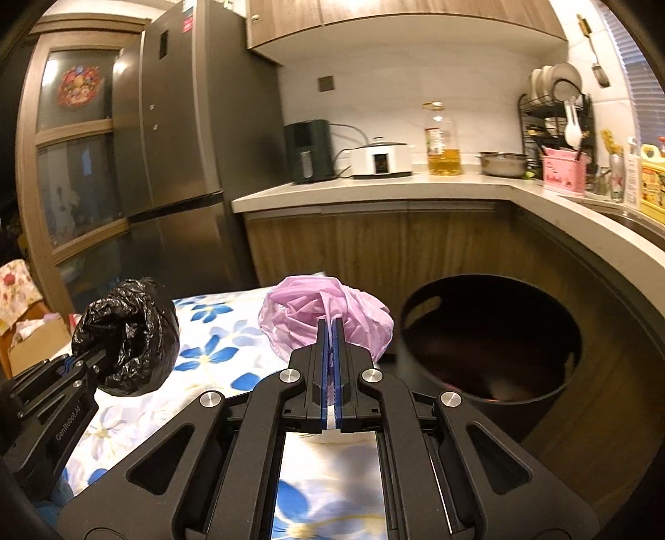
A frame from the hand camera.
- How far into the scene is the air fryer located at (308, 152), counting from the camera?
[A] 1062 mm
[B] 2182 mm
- A
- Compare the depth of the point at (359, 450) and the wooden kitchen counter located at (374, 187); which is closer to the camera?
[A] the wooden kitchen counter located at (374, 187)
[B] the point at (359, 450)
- B
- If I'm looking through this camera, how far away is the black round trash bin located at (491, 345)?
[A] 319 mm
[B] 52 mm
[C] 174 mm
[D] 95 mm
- A
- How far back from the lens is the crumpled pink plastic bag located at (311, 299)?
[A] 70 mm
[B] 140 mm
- B
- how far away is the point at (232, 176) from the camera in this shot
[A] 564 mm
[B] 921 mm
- B
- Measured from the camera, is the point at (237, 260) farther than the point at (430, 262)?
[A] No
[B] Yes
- B
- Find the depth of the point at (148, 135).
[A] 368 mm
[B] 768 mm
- B
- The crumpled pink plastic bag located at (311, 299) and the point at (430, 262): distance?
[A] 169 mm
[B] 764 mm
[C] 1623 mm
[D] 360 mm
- B
